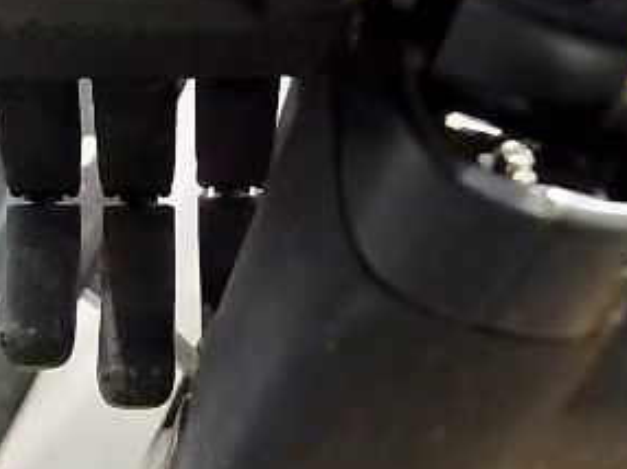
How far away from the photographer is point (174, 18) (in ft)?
0.193

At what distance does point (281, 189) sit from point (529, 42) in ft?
0.084

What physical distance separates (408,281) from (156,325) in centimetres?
8.5

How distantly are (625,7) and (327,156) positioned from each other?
0.027 meters

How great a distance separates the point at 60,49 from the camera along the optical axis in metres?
0.073

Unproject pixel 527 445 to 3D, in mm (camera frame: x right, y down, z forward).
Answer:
(21, 21, 74)

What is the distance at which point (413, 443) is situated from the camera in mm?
72

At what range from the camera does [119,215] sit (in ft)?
0.452

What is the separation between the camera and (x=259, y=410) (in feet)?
0.245

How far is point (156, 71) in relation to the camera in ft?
0.259

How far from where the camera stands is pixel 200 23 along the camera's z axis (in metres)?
0.060

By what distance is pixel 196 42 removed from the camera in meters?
0.071

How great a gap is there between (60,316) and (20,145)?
1.44 inches

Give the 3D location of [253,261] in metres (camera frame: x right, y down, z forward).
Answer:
(-0.007, 0.003, 0.073)

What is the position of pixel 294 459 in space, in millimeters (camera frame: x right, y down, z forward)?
(-2, 25, 76)

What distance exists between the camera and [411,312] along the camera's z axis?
64mm
